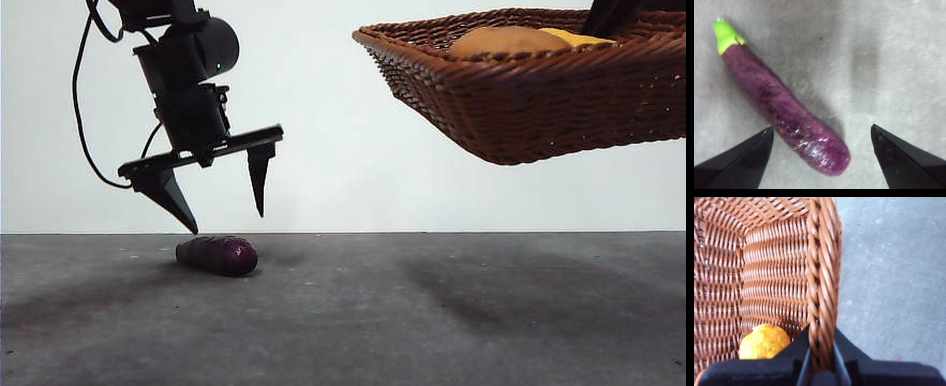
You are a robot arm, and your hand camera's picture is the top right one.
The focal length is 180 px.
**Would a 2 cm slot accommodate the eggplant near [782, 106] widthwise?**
No.

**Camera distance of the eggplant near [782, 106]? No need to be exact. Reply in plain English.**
The eggplant near [782, 106] lies at roughly 15 cm from the camera.

